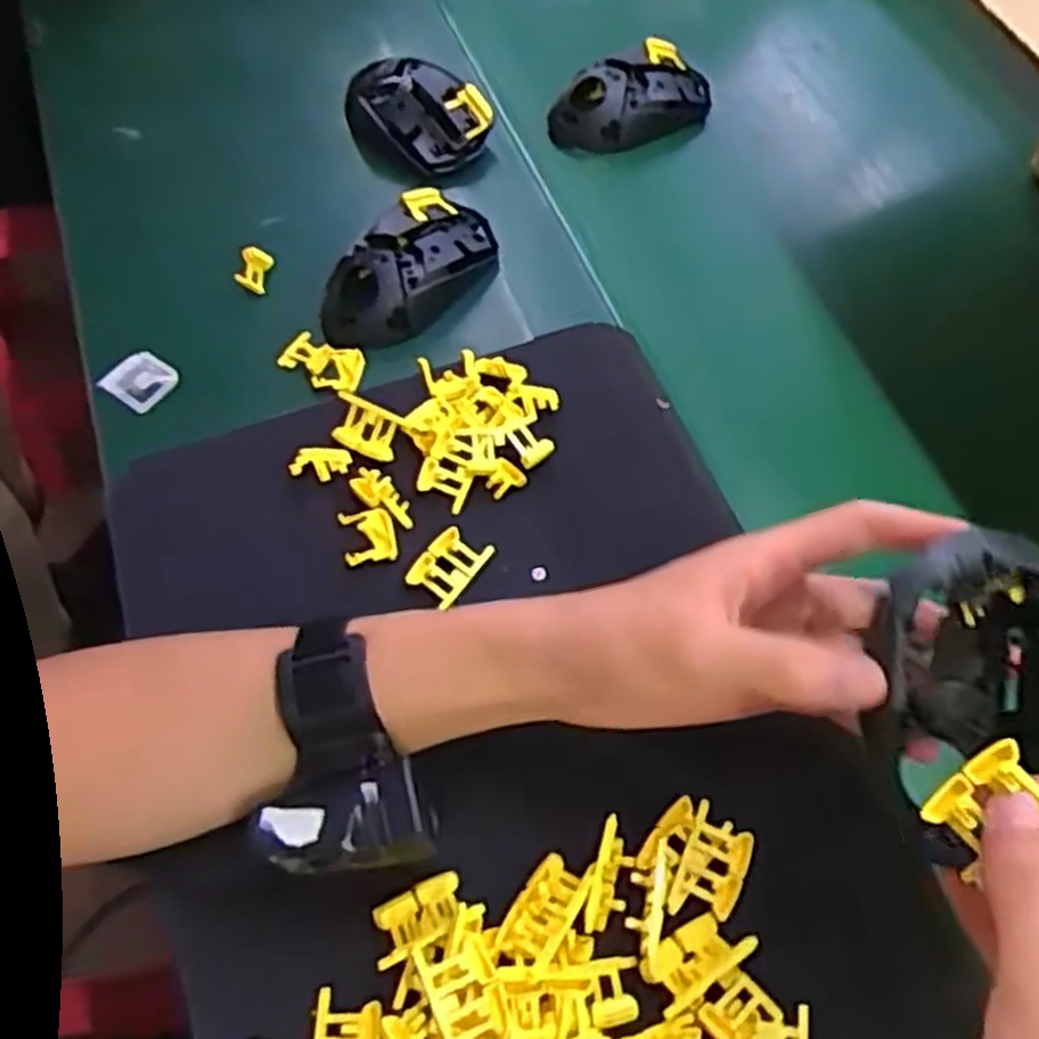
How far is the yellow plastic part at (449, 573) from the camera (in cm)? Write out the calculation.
Edges: (492, 545), (438, 609)
Real size ≈ 4.1 cm
Size in the image = √((492 - 438)² + (609 - 545)²) = 84 px
Focal length ≈ 900 px
Depth = focal length · real size / size in the image = 900 · 4.1 / 84 = 43.9 cm
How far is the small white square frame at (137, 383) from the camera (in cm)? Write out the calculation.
Edges: (115, 365), (165, 398)
Real size ≈ 3.4 cm
Size in the image = √((165 - 115)² + (398 - 365)²) = 60 px
Depth = focal length · real size / size in the image = 900 · 3.4 / 60 = 51.0 cm
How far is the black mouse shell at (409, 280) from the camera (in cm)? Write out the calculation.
Edges: (333, 347), (472, 208)
Real size ≈ 11.5 cm
Size in the image = √((472 - 333)² + (347 - 208)²) = 197 px
Depth = focal length · real size / size in the image = 900 · 11.5 / 197 = 52.5 cm
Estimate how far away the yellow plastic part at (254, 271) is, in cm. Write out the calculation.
Edges: (261, 248), (247, 292)
Real size ≈ 2.8 cm
Size in the image = √((261 - 247)² + (292 - 248)²) = 46 px
Depth = focal length · real size / size in the image = 900 · 2.8 / 46 = 54.8 cm
